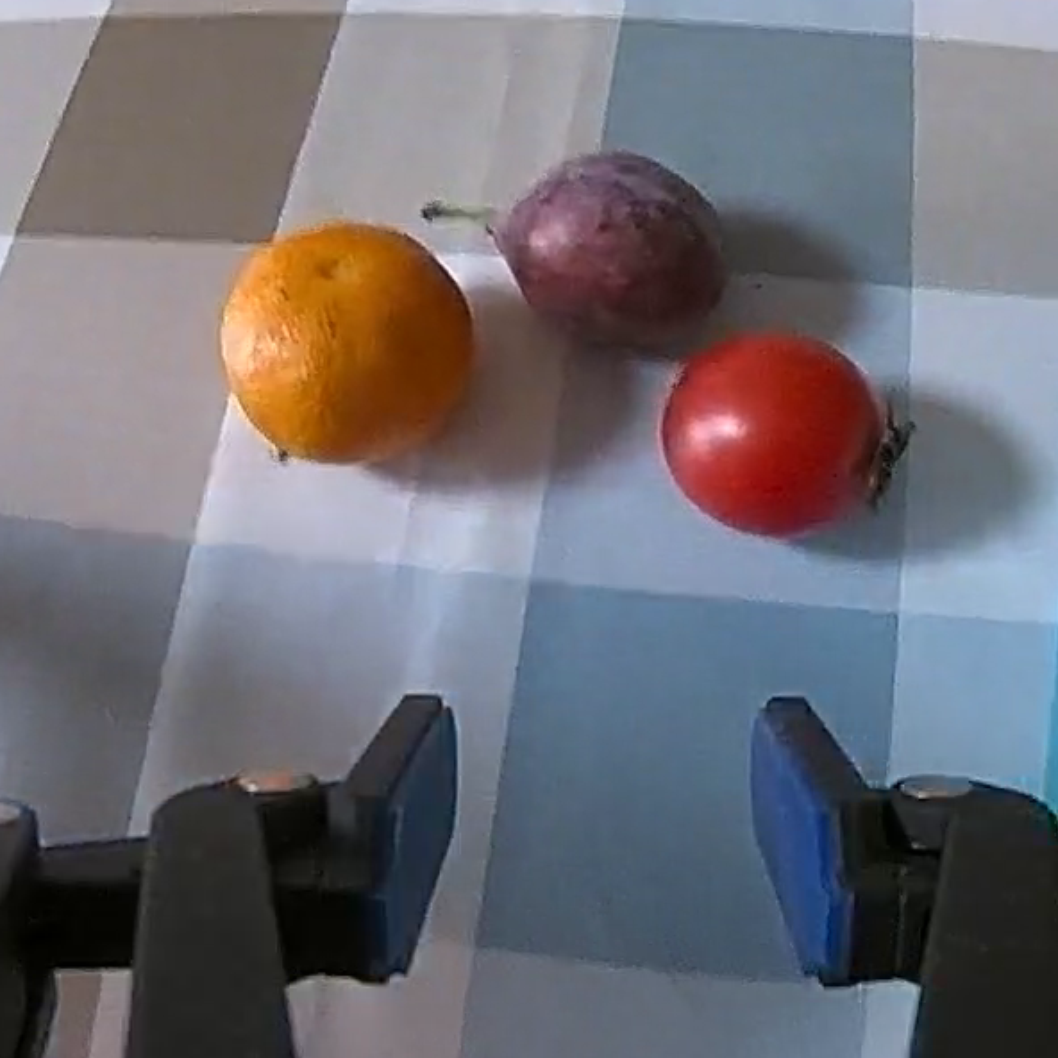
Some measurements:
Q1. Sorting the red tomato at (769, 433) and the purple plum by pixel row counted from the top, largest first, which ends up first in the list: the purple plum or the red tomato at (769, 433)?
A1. The red tomato.

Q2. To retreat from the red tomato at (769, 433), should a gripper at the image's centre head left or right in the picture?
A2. Left.

